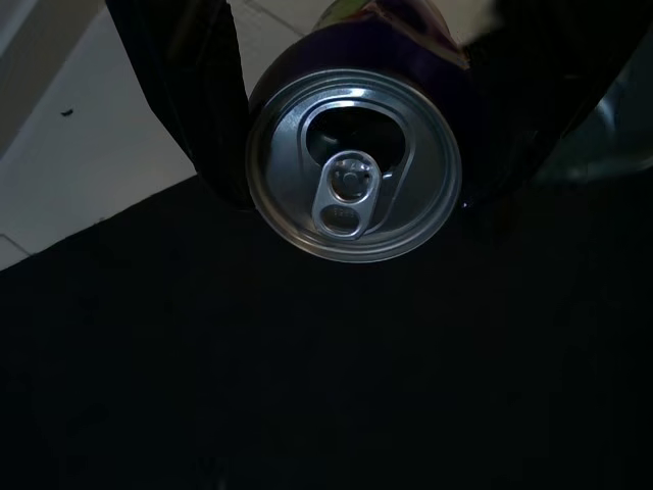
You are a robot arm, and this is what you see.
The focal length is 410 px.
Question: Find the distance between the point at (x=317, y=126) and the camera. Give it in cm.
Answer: Approximately 8.2 cm.

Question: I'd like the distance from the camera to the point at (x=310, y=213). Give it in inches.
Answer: Somewhere near 3.7 in.

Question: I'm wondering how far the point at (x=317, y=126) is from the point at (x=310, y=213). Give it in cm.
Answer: They're about 2.1 cm apart.

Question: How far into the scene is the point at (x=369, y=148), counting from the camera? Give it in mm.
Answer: Approximately 84 mm.

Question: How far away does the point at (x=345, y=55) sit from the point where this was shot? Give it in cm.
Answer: About 7.7 cm.

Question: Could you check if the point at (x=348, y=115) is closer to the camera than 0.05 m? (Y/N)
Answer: N

